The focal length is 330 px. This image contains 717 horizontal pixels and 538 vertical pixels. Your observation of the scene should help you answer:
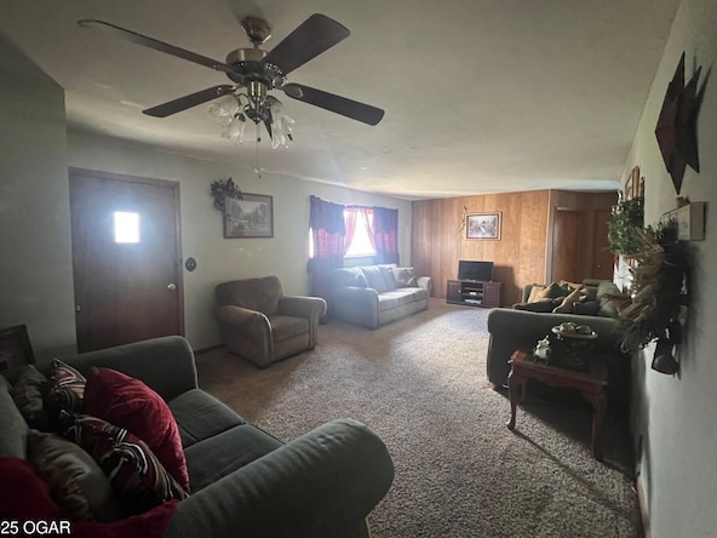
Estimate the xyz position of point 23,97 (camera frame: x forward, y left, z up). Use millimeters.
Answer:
(1818, 1881, 964)

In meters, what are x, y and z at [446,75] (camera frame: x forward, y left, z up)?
(1.80, -0.48, 1.07)

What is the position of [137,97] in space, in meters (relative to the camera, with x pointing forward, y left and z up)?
(2.10, 1.43, 1.11)

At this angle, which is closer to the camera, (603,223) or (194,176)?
(194,176)

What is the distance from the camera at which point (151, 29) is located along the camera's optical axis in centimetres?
142

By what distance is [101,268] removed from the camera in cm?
302

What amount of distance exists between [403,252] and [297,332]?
449 centimetres

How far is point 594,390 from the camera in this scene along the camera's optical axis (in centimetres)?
208

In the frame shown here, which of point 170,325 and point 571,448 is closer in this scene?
point 571,448

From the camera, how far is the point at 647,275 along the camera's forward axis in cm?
110

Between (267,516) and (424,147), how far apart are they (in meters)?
3.12

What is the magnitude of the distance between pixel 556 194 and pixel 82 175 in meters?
6.84

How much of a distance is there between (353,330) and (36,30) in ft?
13.9

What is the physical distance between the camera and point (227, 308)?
3716 mm

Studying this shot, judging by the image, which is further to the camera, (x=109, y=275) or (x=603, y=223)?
(x=603, y=223)

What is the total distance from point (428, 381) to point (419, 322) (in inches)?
88.1

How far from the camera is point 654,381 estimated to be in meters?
1.60

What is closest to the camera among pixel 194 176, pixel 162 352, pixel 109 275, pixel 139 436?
pixel 139 436

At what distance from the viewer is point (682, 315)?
3.60 feet

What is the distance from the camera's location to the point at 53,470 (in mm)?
810

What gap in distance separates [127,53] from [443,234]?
6523 millimetres

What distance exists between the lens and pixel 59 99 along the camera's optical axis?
1955 mm

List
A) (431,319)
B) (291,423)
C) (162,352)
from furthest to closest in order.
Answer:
(431,319) > (291,423) > (162,352)
